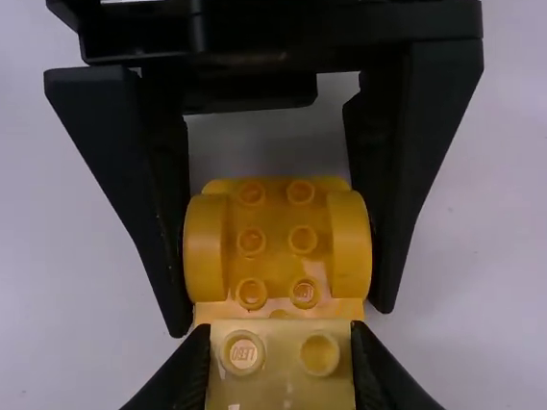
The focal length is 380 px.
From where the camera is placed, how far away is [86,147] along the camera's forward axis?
89mm

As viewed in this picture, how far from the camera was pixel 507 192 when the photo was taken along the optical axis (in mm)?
146

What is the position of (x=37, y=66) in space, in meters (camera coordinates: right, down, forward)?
(-0.111, -0.065, 0.177)

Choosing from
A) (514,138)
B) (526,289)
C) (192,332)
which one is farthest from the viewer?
(514,138)

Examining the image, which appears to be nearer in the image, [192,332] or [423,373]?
[192,332]

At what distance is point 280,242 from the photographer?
10.8 centimetres

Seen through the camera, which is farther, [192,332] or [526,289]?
[526,289]

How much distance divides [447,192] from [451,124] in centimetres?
6.0

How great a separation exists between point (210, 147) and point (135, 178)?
0.07 meters

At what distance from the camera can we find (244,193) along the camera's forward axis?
0.11 meters

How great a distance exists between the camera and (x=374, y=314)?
5.13 inches

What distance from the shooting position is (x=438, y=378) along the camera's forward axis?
122 mm

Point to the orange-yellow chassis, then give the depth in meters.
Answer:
(278, 231), 0.109 meters

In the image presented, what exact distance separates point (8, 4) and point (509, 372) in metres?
0.28

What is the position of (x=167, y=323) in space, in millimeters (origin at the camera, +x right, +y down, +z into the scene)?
(-32, 35, 112)

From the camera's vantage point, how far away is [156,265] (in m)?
0.10

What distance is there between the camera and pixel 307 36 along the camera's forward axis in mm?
84

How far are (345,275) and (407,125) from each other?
42mm
